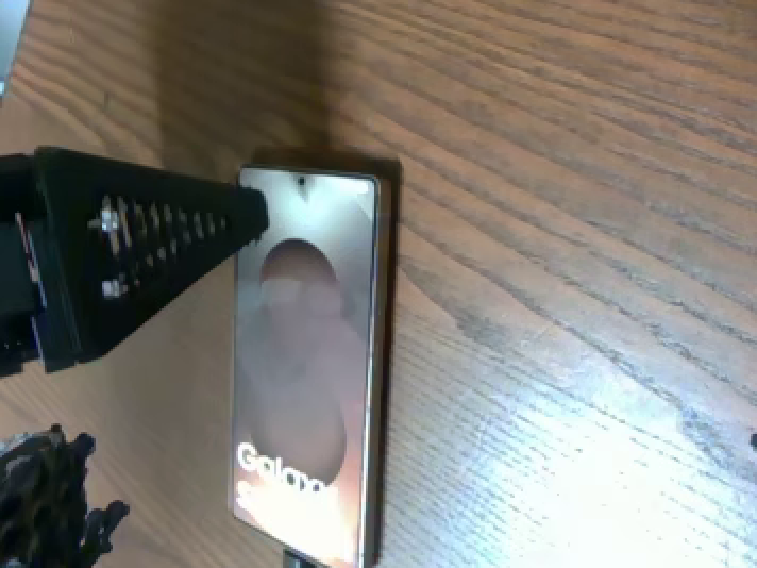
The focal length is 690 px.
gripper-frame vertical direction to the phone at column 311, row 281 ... down
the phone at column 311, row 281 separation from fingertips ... 0.185 m
